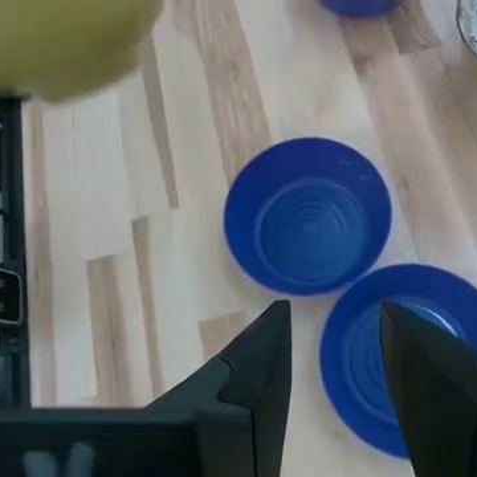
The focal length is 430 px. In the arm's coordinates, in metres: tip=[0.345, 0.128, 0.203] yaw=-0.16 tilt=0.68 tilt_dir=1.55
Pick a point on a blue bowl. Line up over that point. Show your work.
Blue bowl: at (309, 198)
Where the gripper would land: (344, 355)
Offset right in the picture ≈ -0.024 m
Offset up in the picture ≈ 0.124 m
Picture right, in the arm's axes = (cos(yaw), sin(yaw)) = (cos(-0.16), sin(-0.16)) = (0.987, -0.159)
Picture up, in the arm's axes = (-sin(yaw), cos(yaw)) = (0.159, 0.987)
Move = offset right × picture right + offset up × picture up = -0.024 × (0.987, -0.159) + 0.124 × (0.159, 0.987) = (-0.004, 0.126) m
Goal = tip + move = (0.345, 0.128) + (-0.004, 0.126) = (0.341, 0.254) m
Length of the move = √((-0.004)² + 0.126²) = 0.126 m
Lined up to begin with (within 0.02 m)? 0.126 ≥ 0.02, so no
